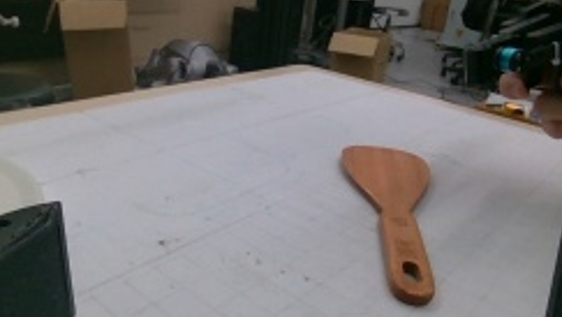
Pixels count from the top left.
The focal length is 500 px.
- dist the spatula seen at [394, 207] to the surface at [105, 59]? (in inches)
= 84.1
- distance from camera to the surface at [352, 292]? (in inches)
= 11.1
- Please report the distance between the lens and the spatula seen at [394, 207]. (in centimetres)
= 37.8
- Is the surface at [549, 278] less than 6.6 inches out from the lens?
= No
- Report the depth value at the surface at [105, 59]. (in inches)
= 89.1
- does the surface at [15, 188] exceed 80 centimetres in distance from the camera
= No
